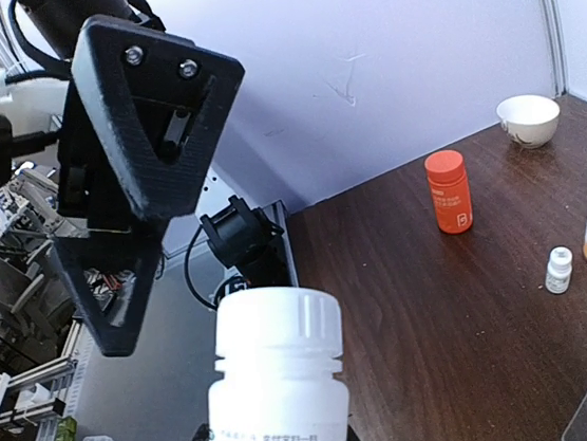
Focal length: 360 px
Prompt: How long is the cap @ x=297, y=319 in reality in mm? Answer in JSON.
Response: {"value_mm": 27}

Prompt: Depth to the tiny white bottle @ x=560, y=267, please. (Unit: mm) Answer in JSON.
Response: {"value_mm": 299}

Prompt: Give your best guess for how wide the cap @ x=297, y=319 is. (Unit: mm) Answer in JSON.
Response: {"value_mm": 12}

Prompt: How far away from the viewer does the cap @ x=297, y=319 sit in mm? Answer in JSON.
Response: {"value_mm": 70}

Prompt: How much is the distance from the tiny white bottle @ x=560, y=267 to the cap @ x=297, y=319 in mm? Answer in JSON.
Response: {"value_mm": 377}

